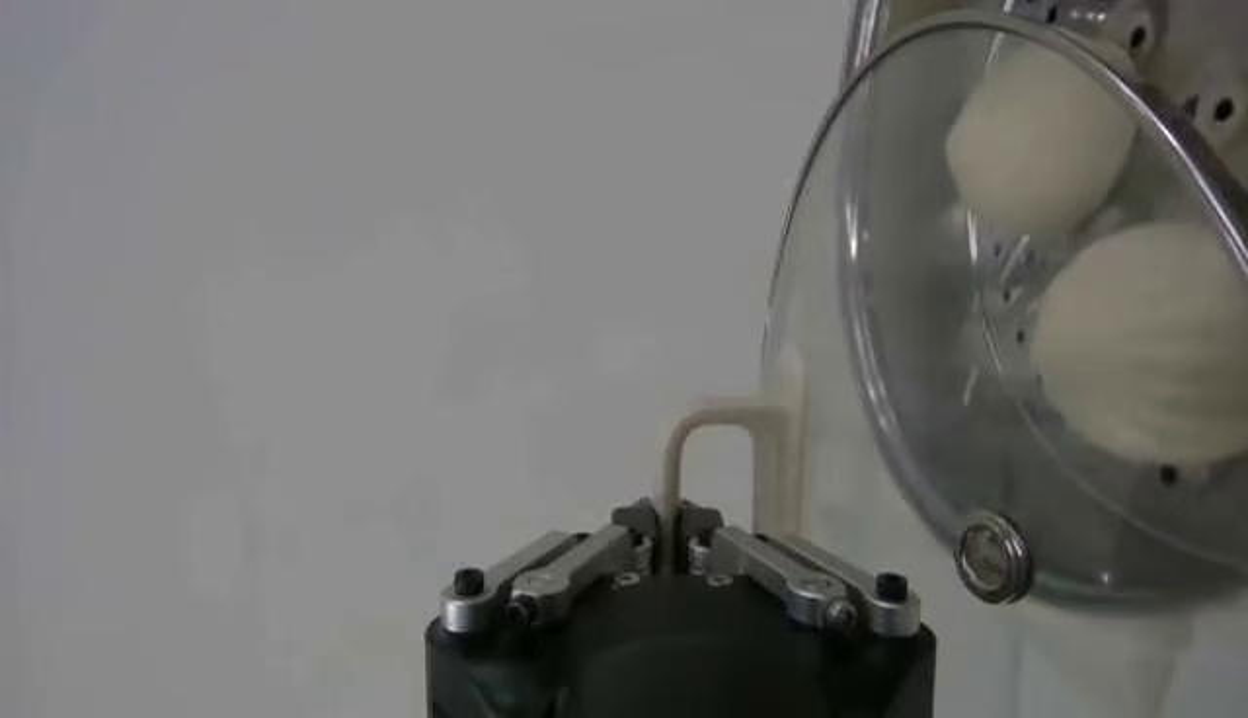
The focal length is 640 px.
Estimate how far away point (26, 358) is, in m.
0.467
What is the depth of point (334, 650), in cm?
49.1
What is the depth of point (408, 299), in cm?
47.5
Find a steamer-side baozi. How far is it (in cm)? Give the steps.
Pixel: (1038, 143)
Edges: (967, 100), (1106, 193)
Size in the image = √((1106 - 967)² + (193 - 100)²) = 167 px
Actual size ≈ 6.5 cm
Depth = focal length · actual size / size in the image = 640 · 6.5 / 167 = 24.9 cm
